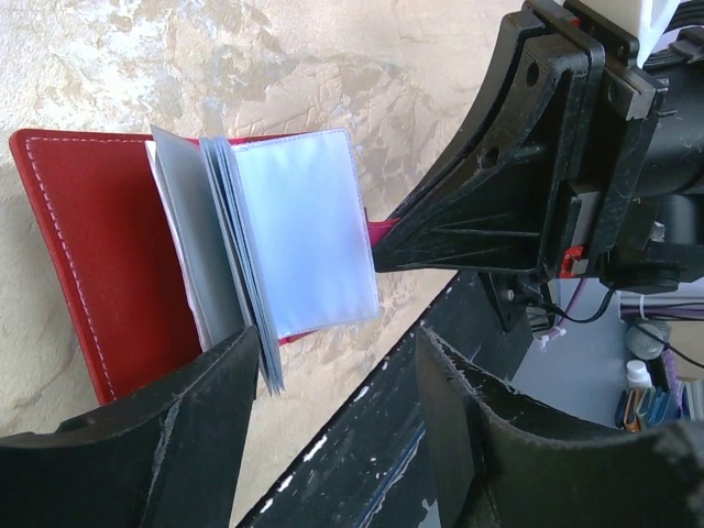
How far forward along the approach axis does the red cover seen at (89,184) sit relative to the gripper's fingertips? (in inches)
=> 1.4 inches
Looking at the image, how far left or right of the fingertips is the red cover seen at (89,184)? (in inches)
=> 3.2 inches left
